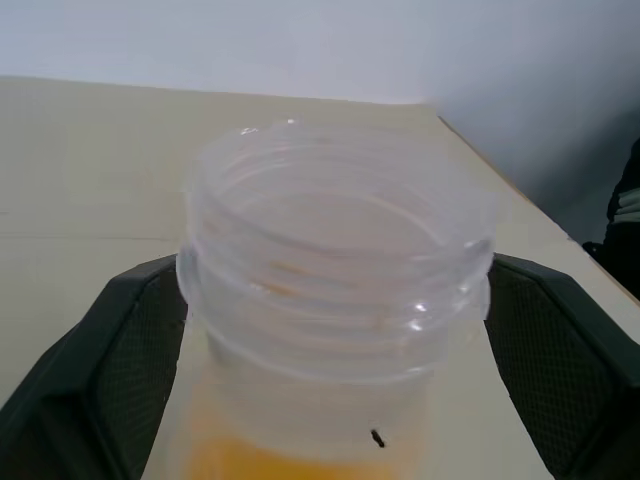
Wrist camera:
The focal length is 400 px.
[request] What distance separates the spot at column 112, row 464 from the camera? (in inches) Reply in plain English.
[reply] The camera is 2.4 inches from the spot at column 112, row 464.
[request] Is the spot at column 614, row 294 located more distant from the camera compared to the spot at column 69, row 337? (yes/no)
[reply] Yes.
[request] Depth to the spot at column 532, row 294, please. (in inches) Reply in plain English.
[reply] Roughly 2.9 inches from the viewpoint.
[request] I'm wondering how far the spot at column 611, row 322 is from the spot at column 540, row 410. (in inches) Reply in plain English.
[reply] Just about 0.8 inches.
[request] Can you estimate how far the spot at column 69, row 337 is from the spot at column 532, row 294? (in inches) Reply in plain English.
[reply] Around 3.2 inches.
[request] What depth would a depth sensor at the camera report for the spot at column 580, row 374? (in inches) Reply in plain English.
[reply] I'd say 2.5 inches.
